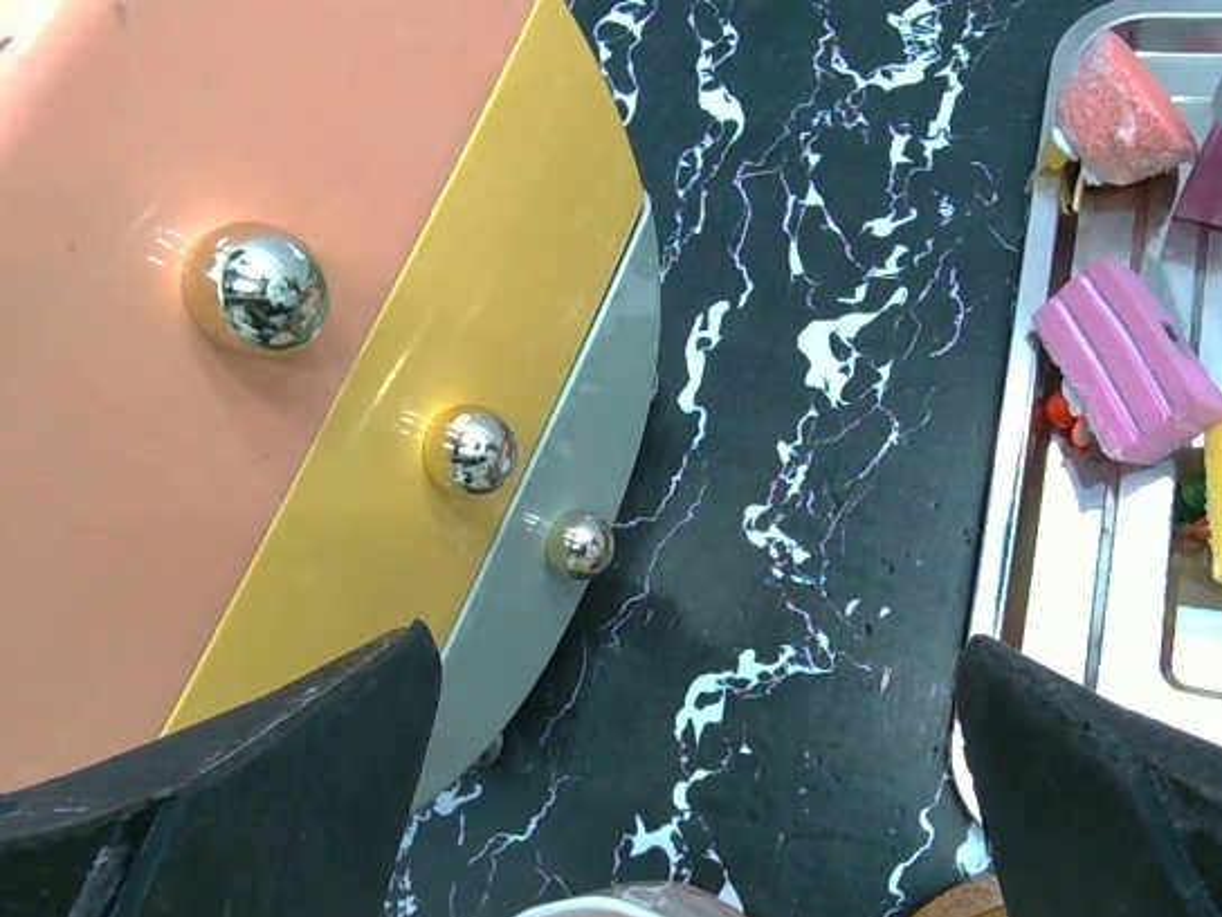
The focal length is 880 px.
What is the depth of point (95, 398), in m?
0.14
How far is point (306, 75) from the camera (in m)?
0.16
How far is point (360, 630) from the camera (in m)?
0.21
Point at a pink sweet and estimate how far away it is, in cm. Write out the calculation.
Pixel: (1119, 122)
Edge pixels: (1079, 65), (1158, 174)
Span in pixels = √((1158 − 1079)² + (174 − 65)²) = 135 px
Actual span ≈ 4.9 cm
Depth = focal length × actual span / span in pixels = 880 × 4.9 / 135 = 31.9 cm
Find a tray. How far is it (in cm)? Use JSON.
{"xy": [1086, 585], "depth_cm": 30.7}
